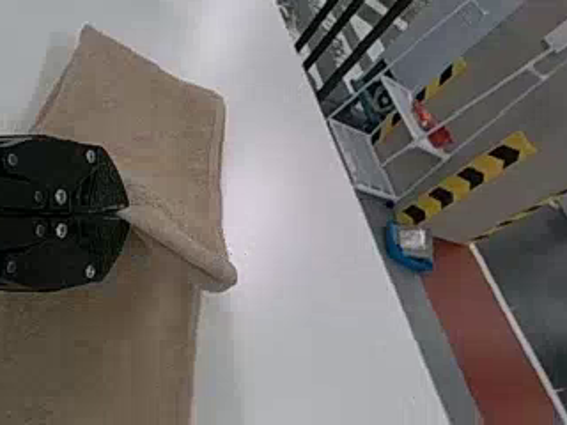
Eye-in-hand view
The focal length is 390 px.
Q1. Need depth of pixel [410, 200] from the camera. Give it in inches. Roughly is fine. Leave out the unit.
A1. 93

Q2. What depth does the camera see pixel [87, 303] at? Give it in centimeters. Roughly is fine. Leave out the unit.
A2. 25

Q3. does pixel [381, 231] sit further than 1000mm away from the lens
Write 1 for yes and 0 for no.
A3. 1

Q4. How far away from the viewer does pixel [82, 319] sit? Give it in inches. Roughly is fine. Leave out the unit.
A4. 10

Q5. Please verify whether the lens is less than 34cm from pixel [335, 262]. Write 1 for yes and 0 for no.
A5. 0

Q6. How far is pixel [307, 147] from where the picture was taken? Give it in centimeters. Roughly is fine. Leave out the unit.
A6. 59

